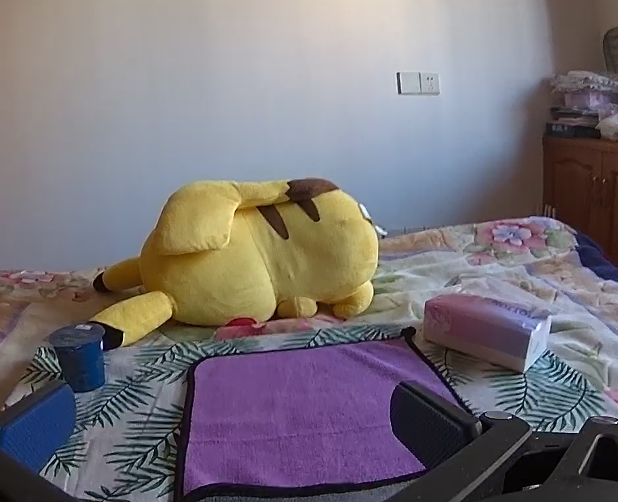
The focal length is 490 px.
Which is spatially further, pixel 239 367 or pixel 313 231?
pixel 313 231

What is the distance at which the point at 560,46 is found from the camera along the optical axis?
1.760 m

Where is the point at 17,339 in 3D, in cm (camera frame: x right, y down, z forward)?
(-42.8, 13.1, 62.5)

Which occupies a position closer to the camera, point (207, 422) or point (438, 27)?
point (207, 422)

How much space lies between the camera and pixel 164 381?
1.730ft

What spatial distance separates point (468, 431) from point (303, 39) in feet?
5.600

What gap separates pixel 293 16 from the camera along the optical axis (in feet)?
5.216

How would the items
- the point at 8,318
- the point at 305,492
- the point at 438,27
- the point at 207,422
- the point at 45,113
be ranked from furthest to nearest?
the point at 438,27
the point at 45,113
the point at 8,318
the point at 207,422
the point at 305,492

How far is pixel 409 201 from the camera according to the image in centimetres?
181.9

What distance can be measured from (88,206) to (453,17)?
1.544 metres

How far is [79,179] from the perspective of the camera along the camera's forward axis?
1594mm

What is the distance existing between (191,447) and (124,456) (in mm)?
63

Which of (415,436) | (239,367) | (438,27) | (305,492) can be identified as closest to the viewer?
(415,436)

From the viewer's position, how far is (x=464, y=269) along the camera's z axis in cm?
93.8

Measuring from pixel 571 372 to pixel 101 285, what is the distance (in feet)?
2.562

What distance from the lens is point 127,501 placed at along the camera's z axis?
0.326 meters

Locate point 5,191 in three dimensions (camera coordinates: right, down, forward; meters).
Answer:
(-1.104, -0.232, 1.549)

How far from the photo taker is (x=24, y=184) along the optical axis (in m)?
1.556

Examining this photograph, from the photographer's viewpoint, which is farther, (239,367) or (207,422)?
(239,367)

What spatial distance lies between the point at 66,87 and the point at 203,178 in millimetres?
601

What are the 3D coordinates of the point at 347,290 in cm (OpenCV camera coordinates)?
(6.1, 6.1, 76.9)

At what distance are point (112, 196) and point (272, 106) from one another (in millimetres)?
647

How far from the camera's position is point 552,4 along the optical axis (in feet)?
5.624
